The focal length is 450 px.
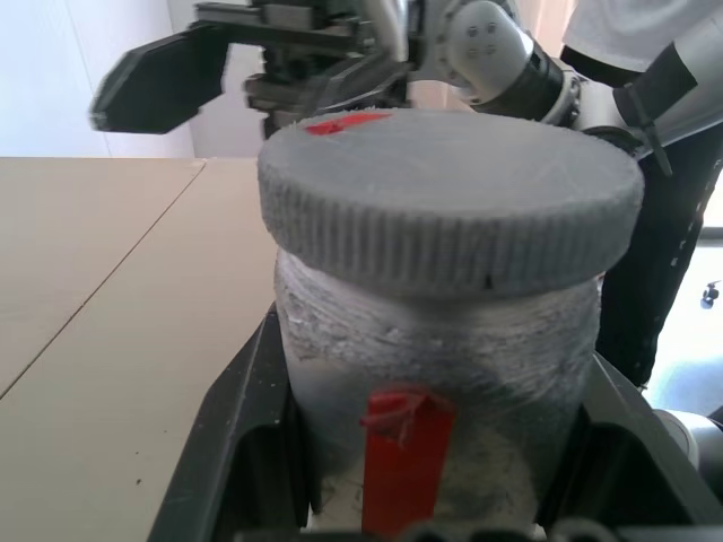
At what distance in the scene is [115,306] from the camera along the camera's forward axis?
1.205ft

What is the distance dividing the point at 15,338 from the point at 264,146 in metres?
0.37

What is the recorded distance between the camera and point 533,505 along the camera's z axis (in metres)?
0.07

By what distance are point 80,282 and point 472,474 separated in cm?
42.9

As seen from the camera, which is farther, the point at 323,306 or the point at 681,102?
the point at 681,102

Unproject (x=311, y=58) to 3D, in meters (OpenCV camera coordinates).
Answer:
(-0.018, -0.078, 0.160)

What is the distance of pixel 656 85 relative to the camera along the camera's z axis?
11.74 inches

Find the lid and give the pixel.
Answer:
(449,191)

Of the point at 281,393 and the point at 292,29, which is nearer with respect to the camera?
the point at 281,393

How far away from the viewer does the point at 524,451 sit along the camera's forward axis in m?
0.06

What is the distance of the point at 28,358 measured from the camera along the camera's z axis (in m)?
0.31

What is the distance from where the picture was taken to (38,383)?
11.59 inches

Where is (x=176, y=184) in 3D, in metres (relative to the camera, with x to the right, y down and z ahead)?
(-0.253, -0.121, 0.606)

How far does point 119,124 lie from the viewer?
0.14m

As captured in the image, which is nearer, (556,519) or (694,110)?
(556,519)

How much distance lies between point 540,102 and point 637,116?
0.07 m

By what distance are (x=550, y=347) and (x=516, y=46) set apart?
0.27 m

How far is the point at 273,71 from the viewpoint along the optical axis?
0.17 metres
